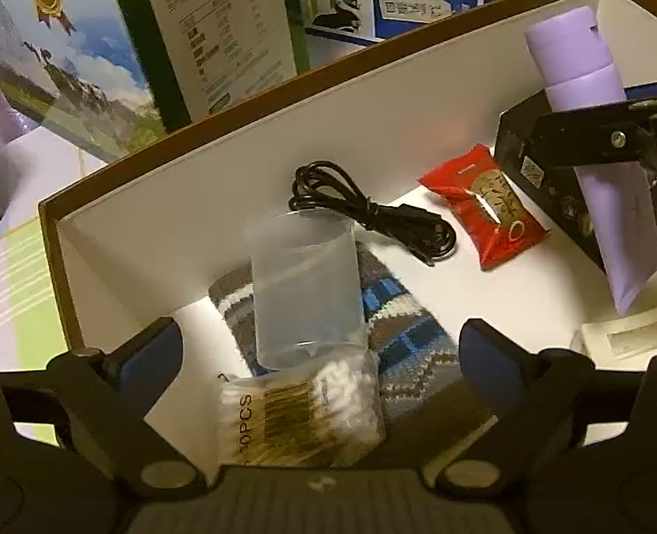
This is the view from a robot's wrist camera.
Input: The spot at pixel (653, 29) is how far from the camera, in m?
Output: 0.244 metres
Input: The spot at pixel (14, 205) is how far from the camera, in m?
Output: 0.352 metres
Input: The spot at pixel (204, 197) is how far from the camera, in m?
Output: 0.233 metres
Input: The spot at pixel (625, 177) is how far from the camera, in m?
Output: 0.156 metres
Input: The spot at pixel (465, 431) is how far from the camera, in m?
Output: 0.227 metres
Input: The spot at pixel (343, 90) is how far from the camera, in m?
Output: 0.226 metres
